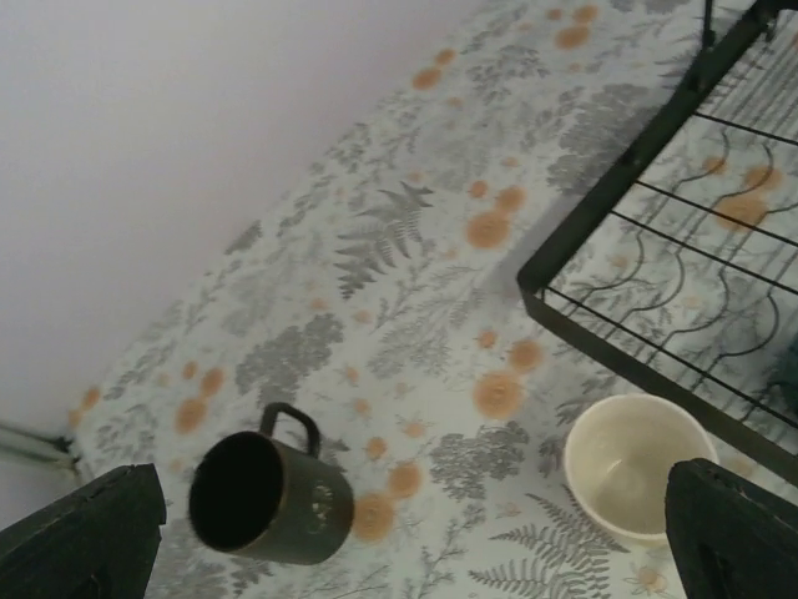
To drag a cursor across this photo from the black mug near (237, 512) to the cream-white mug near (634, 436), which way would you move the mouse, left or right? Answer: Right.
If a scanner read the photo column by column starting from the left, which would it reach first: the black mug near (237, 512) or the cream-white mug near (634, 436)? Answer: The black mug.
